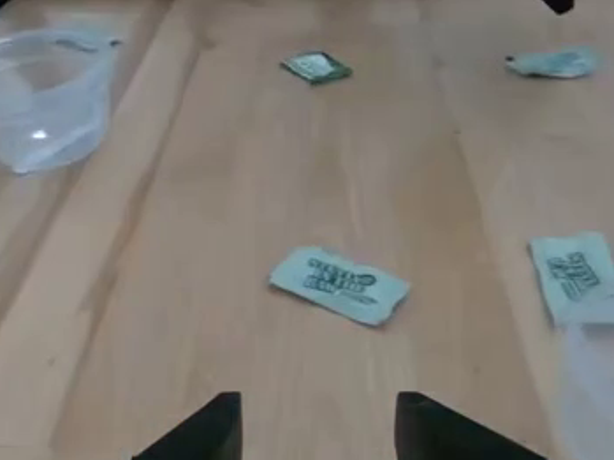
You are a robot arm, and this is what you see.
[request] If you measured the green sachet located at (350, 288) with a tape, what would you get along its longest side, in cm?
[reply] 5.9cm
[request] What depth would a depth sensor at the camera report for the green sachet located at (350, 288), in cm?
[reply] 26.7cm
